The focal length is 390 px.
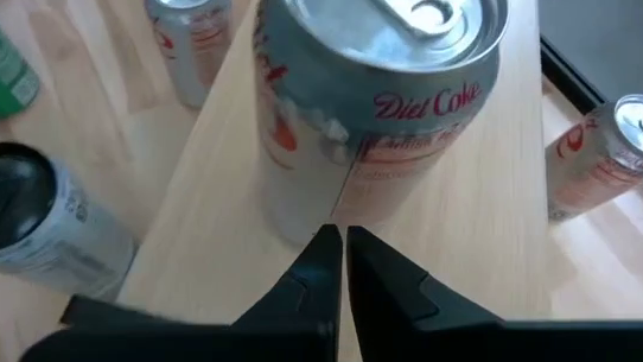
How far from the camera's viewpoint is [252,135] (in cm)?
20.7

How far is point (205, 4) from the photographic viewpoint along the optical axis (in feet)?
0.917

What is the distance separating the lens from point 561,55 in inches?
17.70

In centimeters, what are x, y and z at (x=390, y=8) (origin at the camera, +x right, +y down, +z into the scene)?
(1.6, -3.9, 8.7)

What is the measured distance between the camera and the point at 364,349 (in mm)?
87

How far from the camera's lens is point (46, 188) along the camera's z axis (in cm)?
17.3

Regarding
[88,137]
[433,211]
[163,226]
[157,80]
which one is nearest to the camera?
[163,226]

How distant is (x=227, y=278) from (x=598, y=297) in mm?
341

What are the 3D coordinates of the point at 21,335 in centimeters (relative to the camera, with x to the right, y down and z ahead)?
(-22.1, 11.4, 27.9)

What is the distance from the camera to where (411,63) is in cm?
8.3

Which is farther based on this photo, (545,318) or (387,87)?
(545,318)

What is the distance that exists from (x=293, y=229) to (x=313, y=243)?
0.078 metres

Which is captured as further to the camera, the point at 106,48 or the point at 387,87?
the point at 106,48

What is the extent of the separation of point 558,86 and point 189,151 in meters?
0.435

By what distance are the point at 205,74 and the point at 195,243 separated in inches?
7.76

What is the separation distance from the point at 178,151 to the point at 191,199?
7.34 inches

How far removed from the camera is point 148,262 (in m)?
0.173

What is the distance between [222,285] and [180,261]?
2.2 cm

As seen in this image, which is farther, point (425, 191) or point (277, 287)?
point (425, 191)

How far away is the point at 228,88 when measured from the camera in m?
0.218

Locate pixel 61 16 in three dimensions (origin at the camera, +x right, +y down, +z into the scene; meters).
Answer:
(-0.282, -0.179, 0.408)

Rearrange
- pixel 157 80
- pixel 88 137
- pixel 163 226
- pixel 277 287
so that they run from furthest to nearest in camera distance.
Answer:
pixel 157 80 > pixel 88 137 > pixel 163 226 > pixel 277 287

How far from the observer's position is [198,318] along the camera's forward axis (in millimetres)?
166
